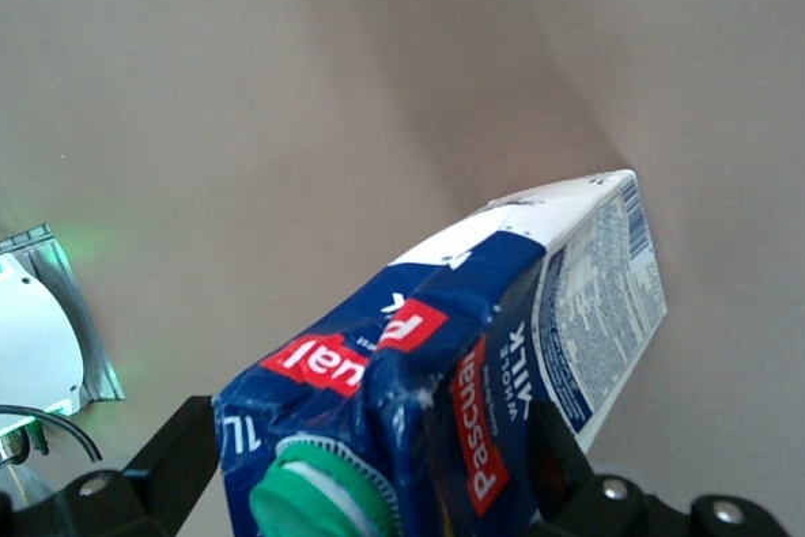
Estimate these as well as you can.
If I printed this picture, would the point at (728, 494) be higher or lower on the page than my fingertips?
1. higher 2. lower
2
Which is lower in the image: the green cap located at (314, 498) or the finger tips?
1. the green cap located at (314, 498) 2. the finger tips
1
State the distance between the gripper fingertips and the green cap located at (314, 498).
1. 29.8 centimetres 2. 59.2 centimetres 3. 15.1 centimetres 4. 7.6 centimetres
4
